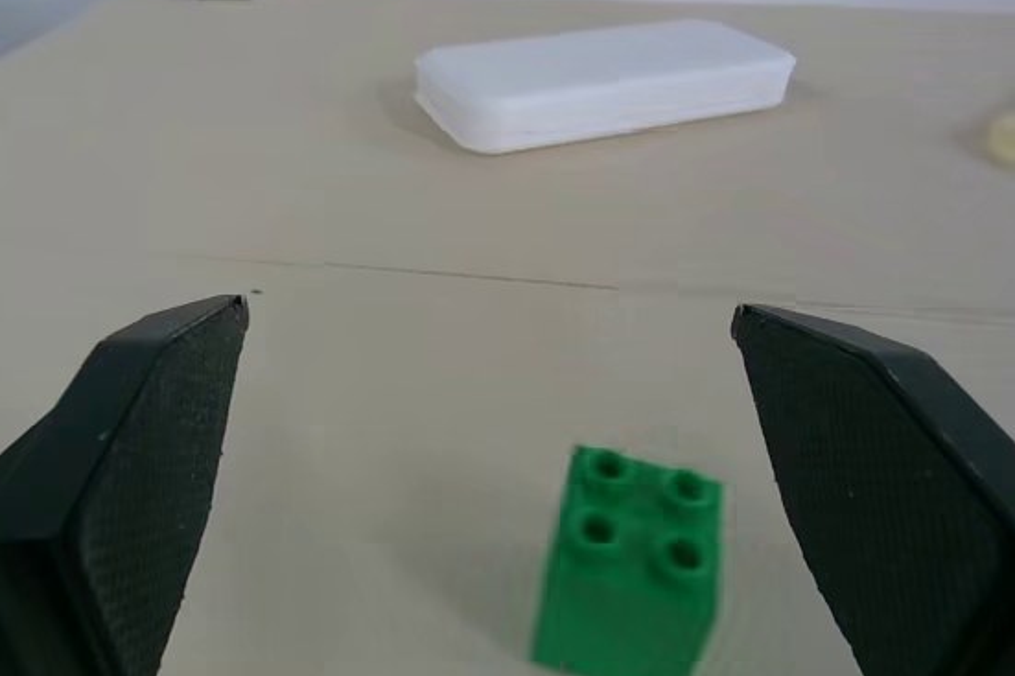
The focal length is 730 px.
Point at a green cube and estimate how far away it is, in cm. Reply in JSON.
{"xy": [627, 603], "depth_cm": 13.9}
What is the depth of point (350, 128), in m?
0.40
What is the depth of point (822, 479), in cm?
8.0
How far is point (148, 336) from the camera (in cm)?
7.7
